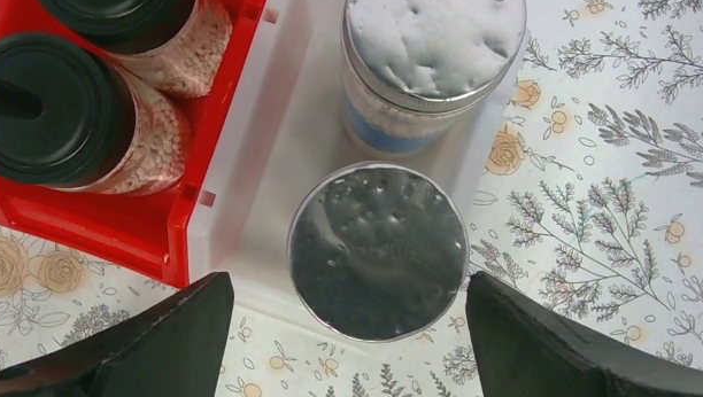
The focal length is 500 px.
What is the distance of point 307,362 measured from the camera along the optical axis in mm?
305

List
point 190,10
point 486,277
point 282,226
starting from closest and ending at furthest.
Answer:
point 486,277 → point 190,10 → point 282,226

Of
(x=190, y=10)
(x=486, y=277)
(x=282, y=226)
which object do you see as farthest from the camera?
(x=282, y=226)

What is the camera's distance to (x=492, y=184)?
308 mm

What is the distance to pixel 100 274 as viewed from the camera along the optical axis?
0.31 metres

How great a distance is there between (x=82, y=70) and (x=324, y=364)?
0.683 feet

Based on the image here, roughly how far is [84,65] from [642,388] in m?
0.21

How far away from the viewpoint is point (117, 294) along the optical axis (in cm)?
30.6

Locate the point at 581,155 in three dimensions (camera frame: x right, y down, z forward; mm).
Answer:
(143, -27, 309)

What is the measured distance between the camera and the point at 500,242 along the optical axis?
0.31 metres

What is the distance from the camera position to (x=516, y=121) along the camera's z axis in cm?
30.9

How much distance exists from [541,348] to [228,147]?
0.18 meters

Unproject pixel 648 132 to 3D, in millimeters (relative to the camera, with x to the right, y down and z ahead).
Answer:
(184, -41, 309)

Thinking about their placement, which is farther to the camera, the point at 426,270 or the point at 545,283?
the point at 545,283

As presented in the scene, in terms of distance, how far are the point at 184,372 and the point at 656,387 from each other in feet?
0.29

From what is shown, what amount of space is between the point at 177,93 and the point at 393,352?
0.666 ft

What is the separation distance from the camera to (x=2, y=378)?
0.239ft

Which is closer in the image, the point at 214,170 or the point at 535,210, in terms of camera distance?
the point at 214,170

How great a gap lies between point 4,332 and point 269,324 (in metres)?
0.17

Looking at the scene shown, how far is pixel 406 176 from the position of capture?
0.505 ft

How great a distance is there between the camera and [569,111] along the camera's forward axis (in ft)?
1.01

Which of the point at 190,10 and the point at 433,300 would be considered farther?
the point at 190,10

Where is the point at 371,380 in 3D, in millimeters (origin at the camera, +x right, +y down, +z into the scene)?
(12, 113, 304)
